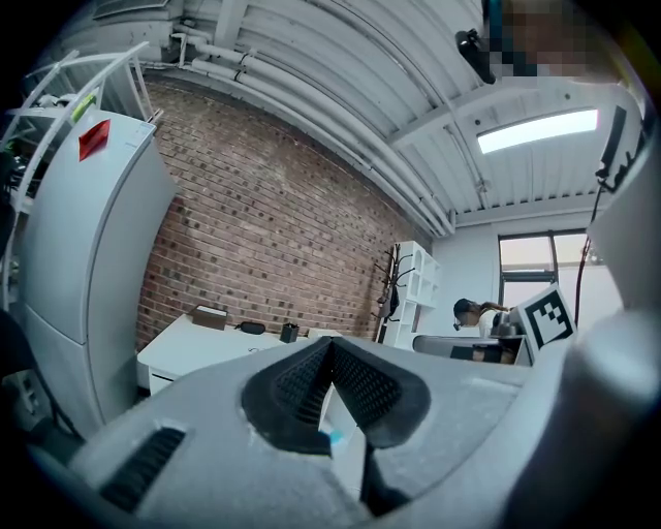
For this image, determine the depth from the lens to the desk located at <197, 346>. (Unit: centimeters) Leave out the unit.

53.4

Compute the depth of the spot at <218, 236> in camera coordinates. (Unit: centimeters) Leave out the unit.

90.6

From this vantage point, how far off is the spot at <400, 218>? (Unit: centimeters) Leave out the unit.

206.3

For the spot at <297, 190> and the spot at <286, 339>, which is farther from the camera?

spot at <297, 190>

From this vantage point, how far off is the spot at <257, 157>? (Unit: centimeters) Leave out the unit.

104.2

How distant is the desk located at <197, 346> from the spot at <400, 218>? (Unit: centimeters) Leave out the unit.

242.7

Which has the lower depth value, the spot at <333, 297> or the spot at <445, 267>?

spot at <333, 297>

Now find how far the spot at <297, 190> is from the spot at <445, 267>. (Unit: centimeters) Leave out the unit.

253.5

